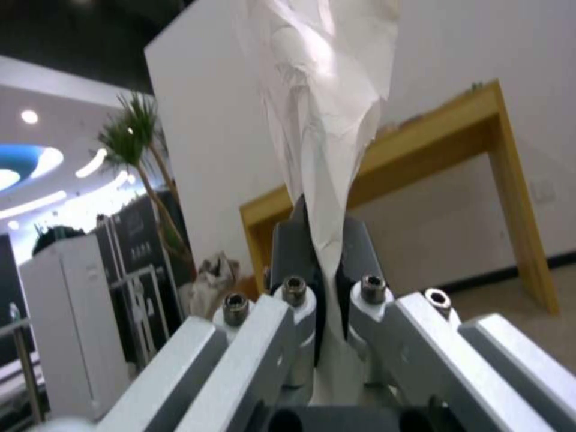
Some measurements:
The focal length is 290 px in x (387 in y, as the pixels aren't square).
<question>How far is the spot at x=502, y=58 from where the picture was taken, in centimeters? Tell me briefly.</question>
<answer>The spot at x=502, y=58 sits 161 cm from the camera.</answer>
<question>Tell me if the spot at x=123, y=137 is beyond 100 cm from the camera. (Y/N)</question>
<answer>Y</answer>
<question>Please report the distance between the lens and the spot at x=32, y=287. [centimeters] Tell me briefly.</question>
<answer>The spot at x=32, y=287 is at a depth of 209 cm.</answer>
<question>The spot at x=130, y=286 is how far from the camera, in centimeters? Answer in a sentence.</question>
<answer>The spot at x=130, y=286 has a depth from the camera of 274 cm.</answer>
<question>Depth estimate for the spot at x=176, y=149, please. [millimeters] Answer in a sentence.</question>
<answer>The z-distance from the camera to the spot at x=176, y=149 is 2601 mm.</answer>
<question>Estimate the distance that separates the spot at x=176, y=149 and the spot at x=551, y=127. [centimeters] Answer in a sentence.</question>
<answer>Measured point to point, the spot at x=176, y=149 and the spot at x=551, y=127 are 261 cm apart.</answer>
